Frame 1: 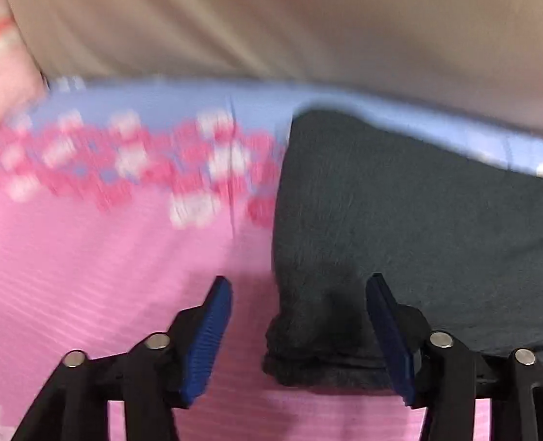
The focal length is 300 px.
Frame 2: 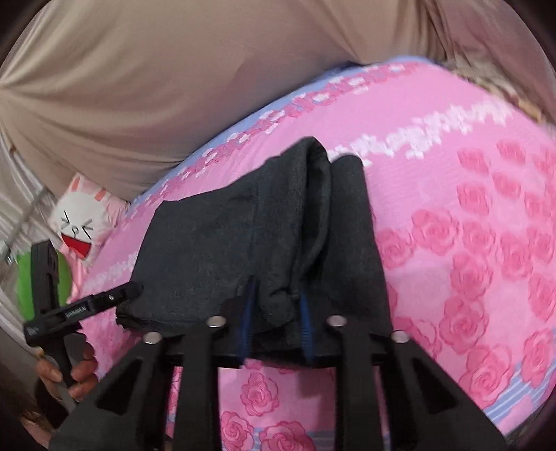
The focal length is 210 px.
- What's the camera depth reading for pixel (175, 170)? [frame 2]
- around 0.627m
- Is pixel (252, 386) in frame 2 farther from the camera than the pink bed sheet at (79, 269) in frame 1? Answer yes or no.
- no
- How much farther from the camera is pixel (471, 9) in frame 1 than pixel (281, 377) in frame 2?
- 0.051m
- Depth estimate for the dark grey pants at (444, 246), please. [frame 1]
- around 0.157m
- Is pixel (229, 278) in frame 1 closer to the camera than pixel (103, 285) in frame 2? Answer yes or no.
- yes
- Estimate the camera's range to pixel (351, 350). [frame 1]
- around 0.125m
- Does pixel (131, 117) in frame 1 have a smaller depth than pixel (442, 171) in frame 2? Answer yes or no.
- no
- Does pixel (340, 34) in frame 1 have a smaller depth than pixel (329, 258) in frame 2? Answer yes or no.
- no
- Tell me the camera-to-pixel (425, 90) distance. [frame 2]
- around 0.224m
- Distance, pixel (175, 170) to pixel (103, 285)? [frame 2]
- around 0.420m
